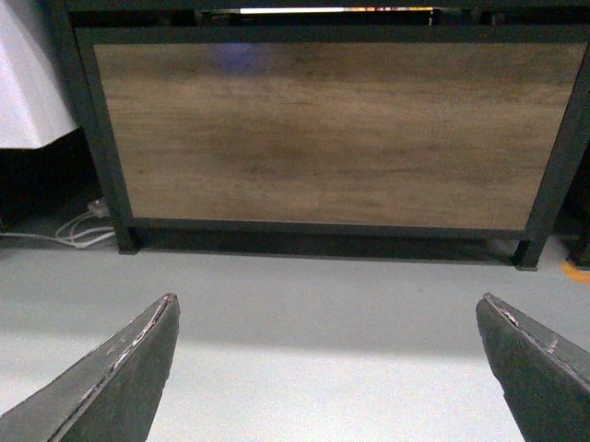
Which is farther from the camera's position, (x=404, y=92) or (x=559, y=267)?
(x=559, y=267)

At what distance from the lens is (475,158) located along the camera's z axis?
0.799 m

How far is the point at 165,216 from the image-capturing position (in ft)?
3.112

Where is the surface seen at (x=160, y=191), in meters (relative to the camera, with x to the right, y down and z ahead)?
(-0.332, -0.086, 0.906)

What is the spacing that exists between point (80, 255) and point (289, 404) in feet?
2.379

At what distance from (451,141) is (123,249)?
0.882 metres

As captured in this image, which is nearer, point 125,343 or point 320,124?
point 125,343

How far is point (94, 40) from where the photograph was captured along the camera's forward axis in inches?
28.74

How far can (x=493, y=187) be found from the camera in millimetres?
831

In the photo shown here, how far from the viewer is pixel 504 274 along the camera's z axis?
914 millimetres

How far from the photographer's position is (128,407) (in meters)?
0.076

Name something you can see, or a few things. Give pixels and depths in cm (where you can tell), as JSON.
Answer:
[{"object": "cable", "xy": [79, 244]}, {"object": "wood-grain panel", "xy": [323, 129], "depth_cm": 79.0}]

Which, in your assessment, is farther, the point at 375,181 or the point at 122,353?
the point at 375,181

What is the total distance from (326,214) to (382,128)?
0.243 metres

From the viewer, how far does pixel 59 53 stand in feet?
2.583

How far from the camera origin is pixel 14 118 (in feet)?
2.463

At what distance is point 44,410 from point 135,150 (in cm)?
87.9

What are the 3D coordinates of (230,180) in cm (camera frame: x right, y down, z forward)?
(-15.3, -10.8, 87.2)
